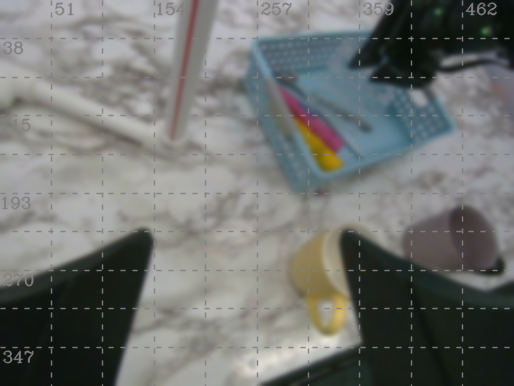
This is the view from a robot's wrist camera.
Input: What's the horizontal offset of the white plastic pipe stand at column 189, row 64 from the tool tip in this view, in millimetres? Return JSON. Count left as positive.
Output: {"left_mm": 49}
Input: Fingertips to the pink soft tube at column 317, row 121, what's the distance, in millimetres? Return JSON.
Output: {"value_mm": 359}
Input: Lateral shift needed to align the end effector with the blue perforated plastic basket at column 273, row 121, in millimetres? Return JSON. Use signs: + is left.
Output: {"left_mm": -26}
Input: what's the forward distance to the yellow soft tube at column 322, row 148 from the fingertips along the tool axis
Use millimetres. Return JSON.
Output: {"value_mm": 265}
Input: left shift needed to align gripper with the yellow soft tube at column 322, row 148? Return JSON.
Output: {"value": false}
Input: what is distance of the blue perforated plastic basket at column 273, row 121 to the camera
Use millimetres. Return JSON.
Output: {"value_mm": 431}
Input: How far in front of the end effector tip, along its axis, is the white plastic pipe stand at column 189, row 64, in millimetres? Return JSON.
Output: {"value_mm": 156}
